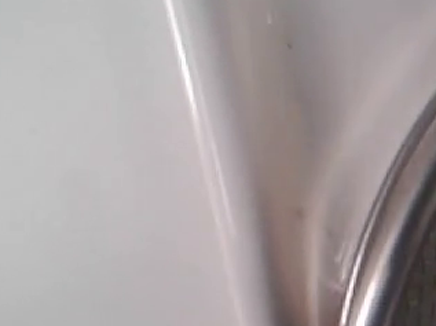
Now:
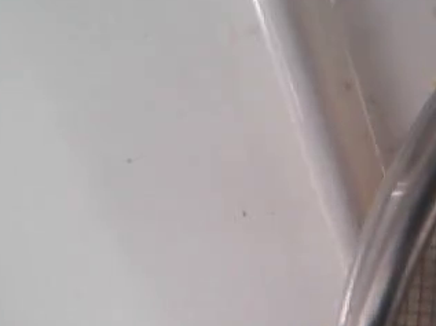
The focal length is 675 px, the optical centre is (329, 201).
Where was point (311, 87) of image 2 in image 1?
[241, 181]
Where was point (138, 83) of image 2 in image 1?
[13, 152]
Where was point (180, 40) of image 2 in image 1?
[77, 104]
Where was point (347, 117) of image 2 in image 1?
[282, 224]
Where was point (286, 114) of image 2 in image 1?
[205, 212]
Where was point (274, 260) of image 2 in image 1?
out of view
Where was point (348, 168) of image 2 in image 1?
[278, 288]
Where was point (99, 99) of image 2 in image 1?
out of view
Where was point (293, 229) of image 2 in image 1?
out of view
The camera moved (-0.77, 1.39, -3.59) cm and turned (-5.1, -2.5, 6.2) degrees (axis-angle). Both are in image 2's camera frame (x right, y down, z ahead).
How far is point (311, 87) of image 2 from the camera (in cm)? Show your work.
Match in image 1: (241, 181)
Lens distortion: small
Corrected for the turn = (241, 181) rotated by (5.1, 2.5, -6.2) degrees = (265, 129)
Disparity in x = 265 − 311 = -46 px
Pixels from centre = 265 − 329 = -64 px
Depth = (focal length × move right − pixels from centre × move ahead) / disparity = (675 × (-0.77) − (-64) × (-3.59)) / (-46) = (-519.75 − 229.76) / (-46) = -749.51 / (-46) = 16.3 cm
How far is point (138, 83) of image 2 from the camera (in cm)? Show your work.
Match in image 1: (13, 152)
Lens distortion: small
Corrected for the turn = (13, 152) rotated by (5.1, 2.5, -6.2) degrees = (39, 125)
Disparity in x = 39 − 138 = -99 px
Pixels from centre = 39 − 329 = -290 px
Depth = (focal length × move right − pixels from centre × move ahead) / disparity = (675 × (-0.77) − (-290) × (-3.59)) / (-99) = (-519.75 − 1041.1) / (-99) = -1560.85 / (-99) = 15.8 cm
